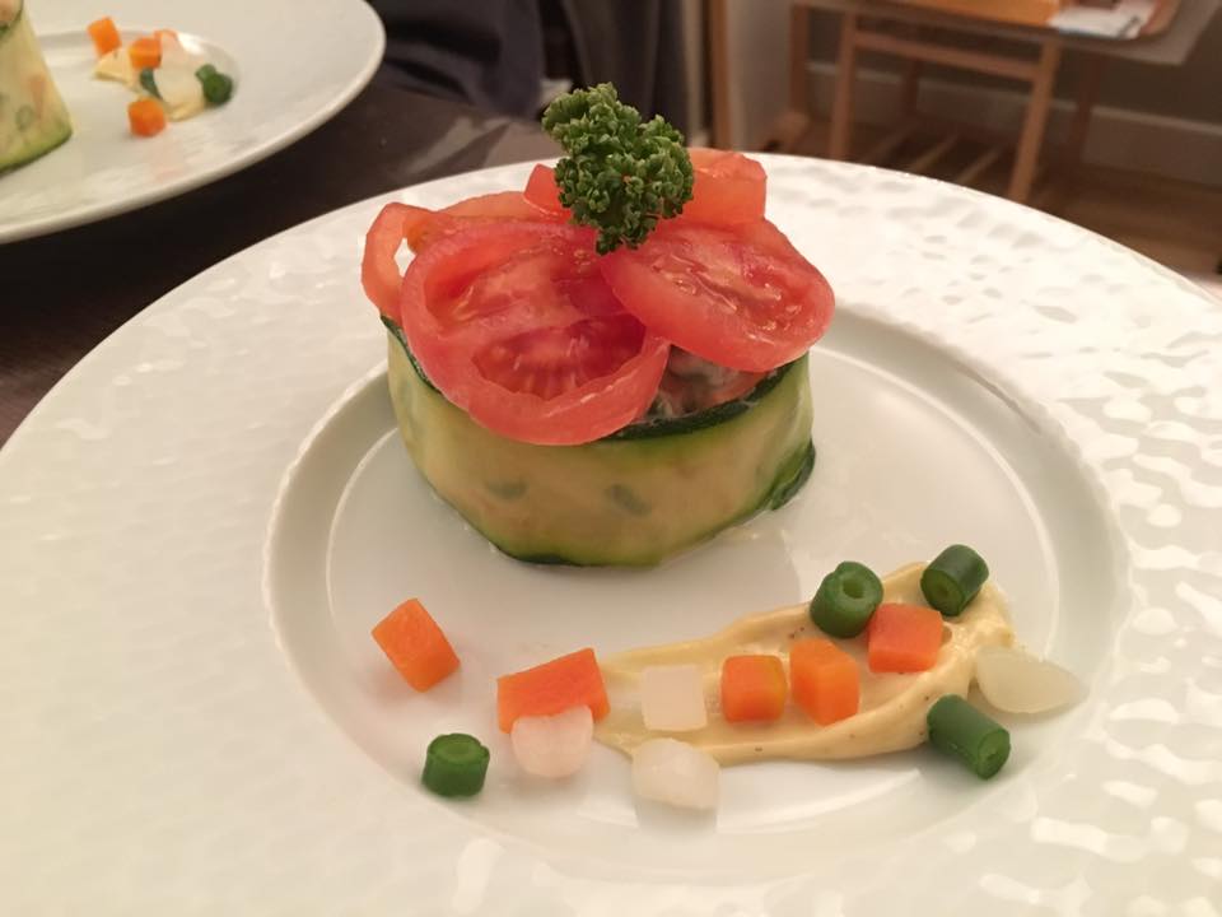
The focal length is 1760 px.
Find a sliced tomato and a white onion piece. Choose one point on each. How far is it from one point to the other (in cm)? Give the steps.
Sliced tomato: at (530, 333), depth ≈ 29.2 cm
White onion piece: at (1025, 682), depth ≈ 27.9 cm
Gap across the image ≈ 9.7 cm
Depth gap = 29.2 − 27.9 = 1.3 cm
Straight-line distance = √(gap across the image² + depth gap²) = √(9.7² + 1.3²) = 9.8 cm
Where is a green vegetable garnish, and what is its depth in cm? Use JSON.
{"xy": [618, 166], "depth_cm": 28.6}
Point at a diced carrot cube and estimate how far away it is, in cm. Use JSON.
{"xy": [553, 689], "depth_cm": 28.3}
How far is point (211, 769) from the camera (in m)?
0.262
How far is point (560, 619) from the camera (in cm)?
30.9
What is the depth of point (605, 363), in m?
0.292
